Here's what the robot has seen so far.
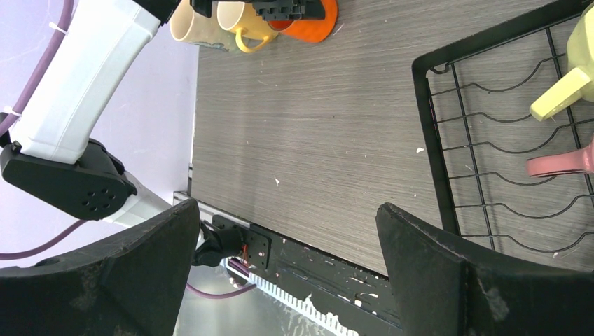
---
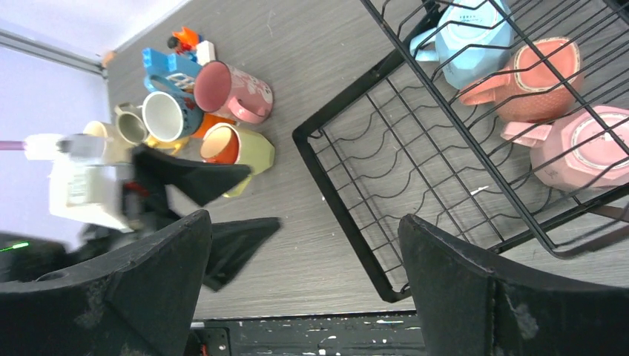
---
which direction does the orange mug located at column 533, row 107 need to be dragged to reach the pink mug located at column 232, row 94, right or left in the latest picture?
left

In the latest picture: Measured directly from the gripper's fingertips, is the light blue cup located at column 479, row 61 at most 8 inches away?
No

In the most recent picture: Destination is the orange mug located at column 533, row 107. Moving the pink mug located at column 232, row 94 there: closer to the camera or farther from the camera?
closer

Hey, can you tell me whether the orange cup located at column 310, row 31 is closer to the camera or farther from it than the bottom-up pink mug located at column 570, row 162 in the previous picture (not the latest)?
farther

